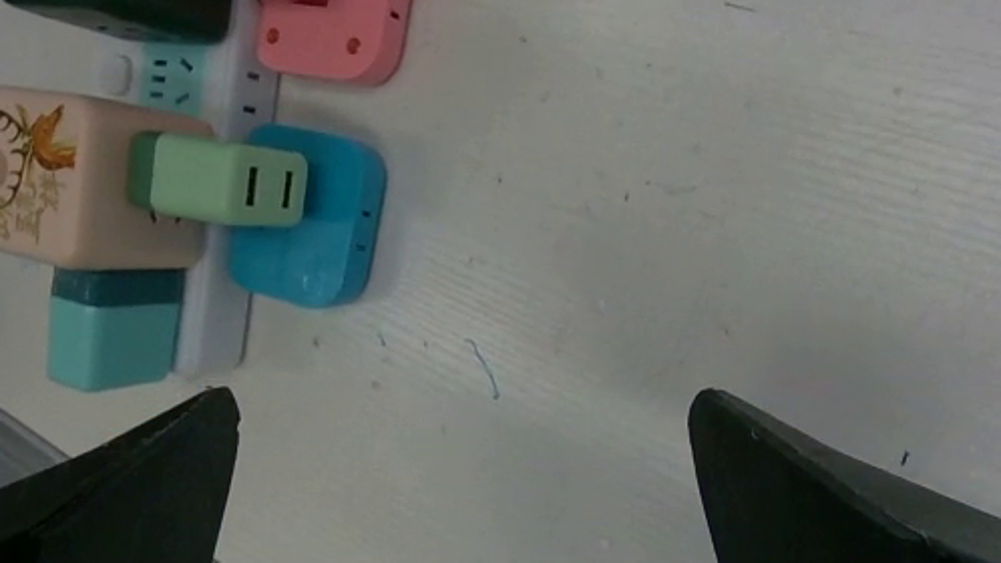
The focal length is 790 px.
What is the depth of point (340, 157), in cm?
28.2
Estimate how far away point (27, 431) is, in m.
0.41
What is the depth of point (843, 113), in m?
0.23
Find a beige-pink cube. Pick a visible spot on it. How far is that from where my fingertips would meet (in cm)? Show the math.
Where the fingertips would meet: pixel (462, 407), depth ≈ 14.9 cm
Beige-pink cube: pixel (55, 204), depth ≈ 25.0 cm
Ahead = object depth − fingertip depth = 25.0 − 14.9 = 10.1 cm
Right of the fingertips ≈ -13.1 cm
Down from the fingertips ≈ -5.2 cm
Straight-line distance = √(ahead² + right² + down²) = √(10.1² + (-13.1)² + (-5.2)²) = 17.3 cm
